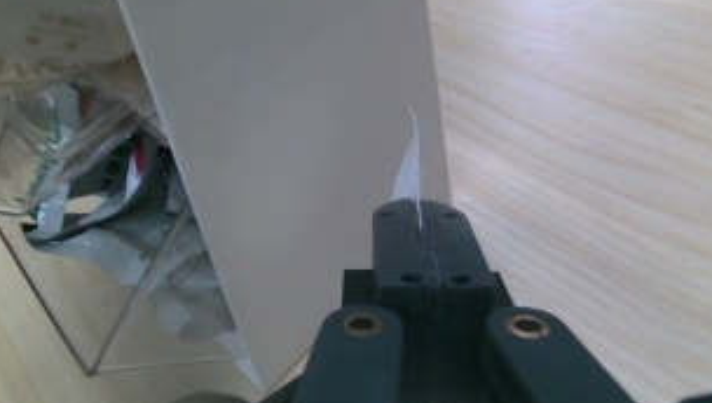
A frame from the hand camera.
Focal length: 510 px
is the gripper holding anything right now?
Yes, it's pinching a thin, white piece of something like paper or tissue.
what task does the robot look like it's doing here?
probably picking up or moving a thin white sheet
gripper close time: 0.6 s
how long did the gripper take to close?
The gripper took 0.6 s to close.
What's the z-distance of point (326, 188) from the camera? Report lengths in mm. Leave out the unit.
176
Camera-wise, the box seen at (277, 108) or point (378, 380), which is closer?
point (378, 380)
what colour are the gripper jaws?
dark grey or black
